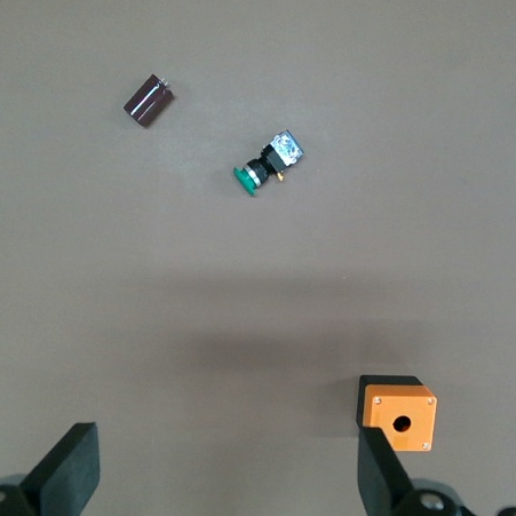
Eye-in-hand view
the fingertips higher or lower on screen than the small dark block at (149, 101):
lower
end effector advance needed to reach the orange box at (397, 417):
34.6 centimetres
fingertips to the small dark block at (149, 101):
42.9 centimetres
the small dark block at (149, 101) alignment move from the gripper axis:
left 11.1 centimetres; up 21.3 centimetres
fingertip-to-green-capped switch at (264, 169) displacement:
right 1.8 centimetres; up 13.8 centimetres; forward 36.3 centimetres
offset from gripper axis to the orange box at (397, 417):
right 17.7 centimetres; down 15.2 centimetres
